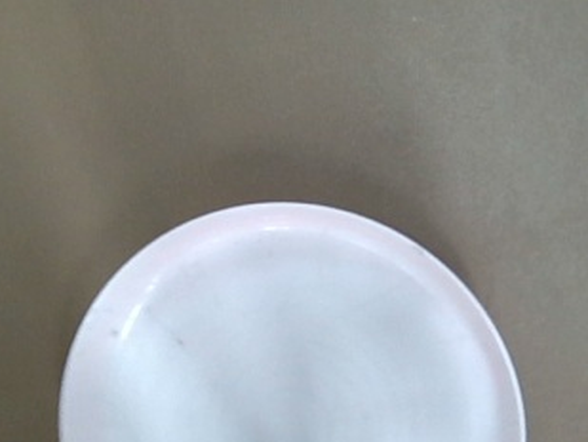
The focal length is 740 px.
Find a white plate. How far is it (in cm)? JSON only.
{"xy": [282, 357], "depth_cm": 29.9}
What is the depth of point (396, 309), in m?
0.29
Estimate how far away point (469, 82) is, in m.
0.28
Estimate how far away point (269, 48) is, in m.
0.29
